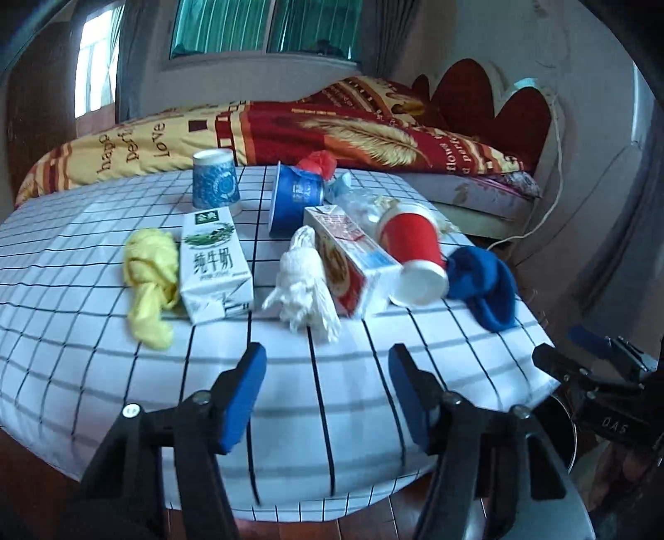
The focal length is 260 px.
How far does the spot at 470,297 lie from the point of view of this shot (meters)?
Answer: 0.224 m.
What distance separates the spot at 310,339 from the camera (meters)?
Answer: 0.184 m.
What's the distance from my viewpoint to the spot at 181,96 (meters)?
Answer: 1.292 m.
